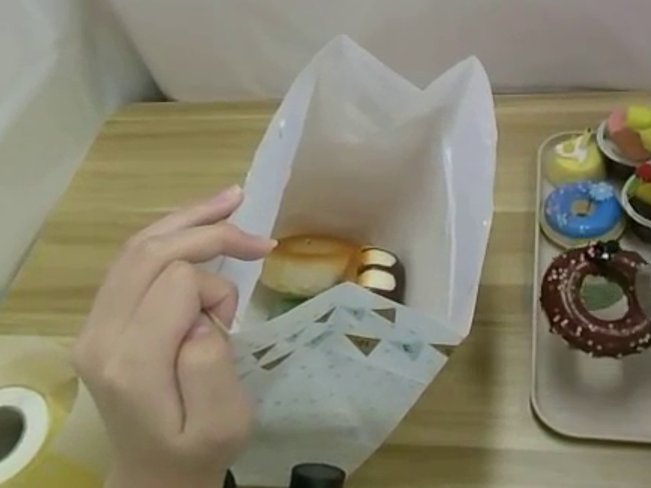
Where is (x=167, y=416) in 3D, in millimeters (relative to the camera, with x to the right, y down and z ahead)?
(-54, 66, 277)

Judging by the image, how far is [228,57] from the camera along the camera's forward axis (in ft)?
2.482

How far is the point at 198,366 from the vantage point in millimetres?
269

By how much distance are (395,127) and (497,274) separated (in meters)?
0.218

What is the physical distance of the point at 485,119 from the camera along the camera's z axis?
39.1cm

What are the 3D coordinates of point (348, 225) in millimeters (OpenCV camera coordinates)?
(19, -17, 584)

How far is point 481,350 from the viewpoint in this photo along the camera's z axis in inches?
22.05

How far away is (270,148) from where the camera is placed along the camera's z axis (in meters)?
0.345

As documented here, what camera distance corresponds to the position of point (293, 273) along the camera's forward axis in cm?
54.0

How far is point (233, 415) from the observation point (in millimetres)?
275

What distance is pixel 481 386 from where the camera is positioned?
1.776 ft

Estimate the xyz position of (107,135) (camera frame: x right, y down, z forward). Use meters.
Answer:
(-0.240, -0.137, 0.833)

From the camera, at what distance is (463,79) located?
0.428m
